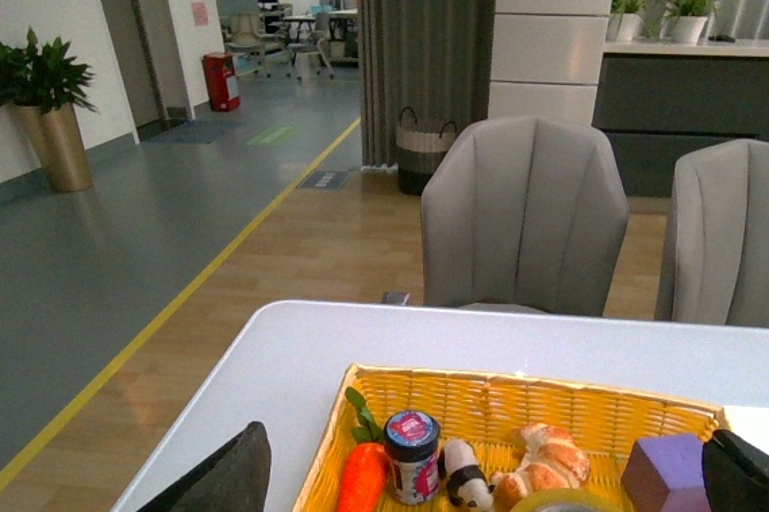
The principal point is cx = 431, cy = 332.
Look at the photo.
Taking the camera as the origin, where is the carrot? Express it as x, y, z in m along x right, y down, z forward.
(-0.059, 0.126, 0.480)
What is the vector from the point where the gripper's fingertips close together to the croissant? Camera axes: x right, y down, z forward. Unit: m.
(0.102, 0.096, 0.383)
